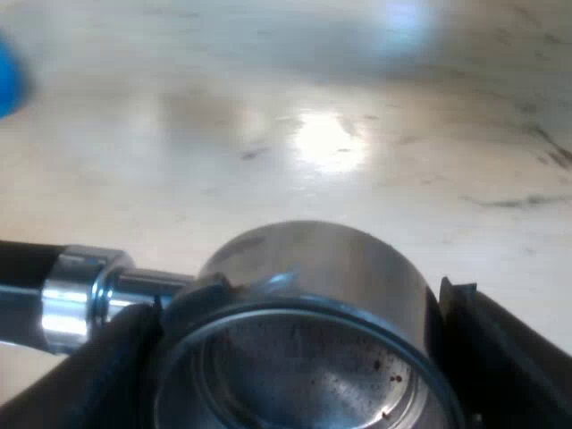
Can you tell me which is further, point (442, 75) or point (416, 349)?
point (442, 75)

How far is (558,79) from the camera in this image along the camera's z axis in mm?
204

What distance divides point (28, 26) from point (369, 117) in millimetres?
170

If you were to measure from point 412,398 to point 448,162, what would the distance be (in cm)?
13.7

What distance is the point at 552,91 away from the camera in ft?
0.68

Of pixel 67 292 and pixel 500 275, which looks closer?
pixel 67 292

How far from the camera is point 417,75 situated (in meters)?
0.22

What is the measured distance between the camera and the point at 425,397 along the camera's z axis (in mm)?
108

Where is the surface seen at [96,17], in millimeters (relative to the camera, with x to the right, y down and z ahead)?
(-90, -94, 251)

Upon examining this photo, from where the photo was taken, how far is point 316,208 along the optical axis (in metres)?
0.26

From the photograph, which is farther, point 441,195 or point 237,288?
point 441,195

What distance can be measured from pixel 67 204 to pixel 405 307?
9.95 inches

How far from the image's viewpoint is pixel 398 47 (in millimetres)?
216

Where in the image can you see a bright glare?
(331, 138)

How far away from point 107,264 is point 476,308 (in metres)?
0.08

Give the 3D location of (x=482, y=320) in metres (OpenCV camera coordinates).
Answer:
(0.032, 0.016, 0.093)

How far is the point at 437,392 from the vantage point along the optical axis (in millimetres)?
96

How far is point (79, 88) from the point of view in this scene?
10.63 inches
